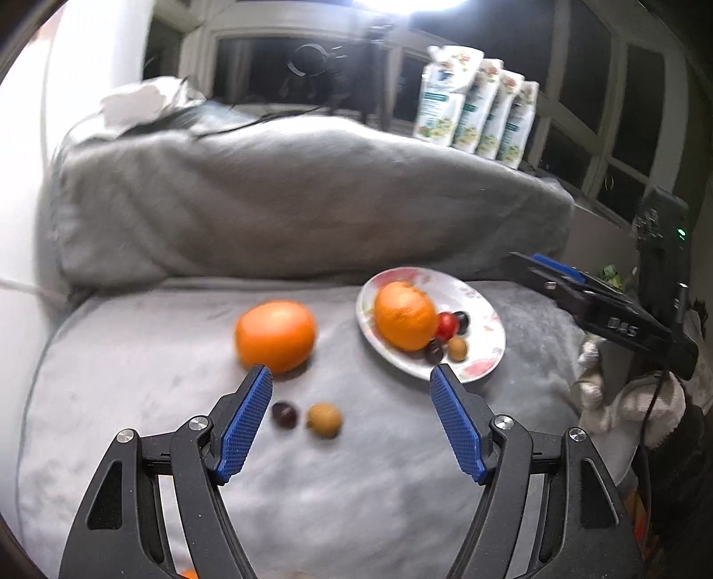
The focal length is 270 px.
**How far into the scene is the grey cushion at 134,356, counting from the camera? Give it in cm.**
Close to 21.5 cm.

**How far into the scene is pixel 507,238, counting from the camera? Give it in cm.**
Close to 38.6 cm.

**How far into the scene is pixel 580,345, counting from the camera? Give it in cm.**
Close to 32.7 cm.

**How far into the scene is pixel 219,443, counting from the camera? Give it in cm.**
Close to 6.5 cm.

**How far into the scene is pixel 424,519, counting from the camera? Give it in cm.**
Close to 15.1 cm.

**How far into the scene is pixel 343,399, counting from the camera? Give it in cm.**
Close to 23.5 cm.

